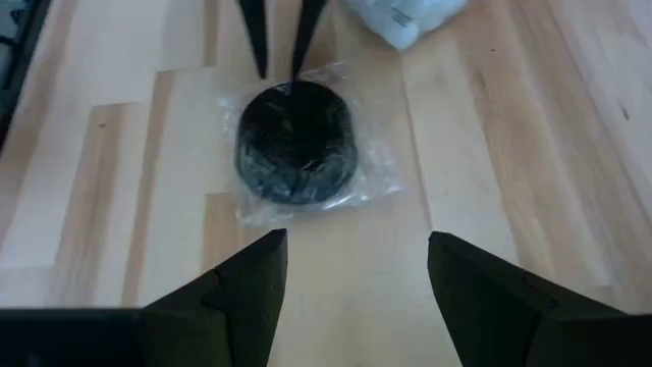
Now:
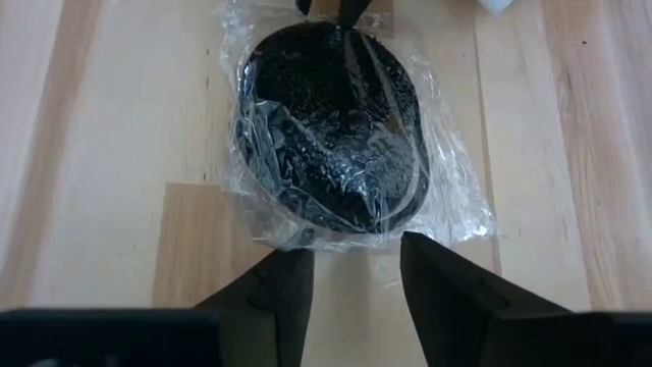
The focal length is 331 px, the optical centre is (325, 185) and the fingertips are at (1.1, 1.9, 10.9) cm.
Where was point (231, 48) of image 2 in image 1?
[227, 119]
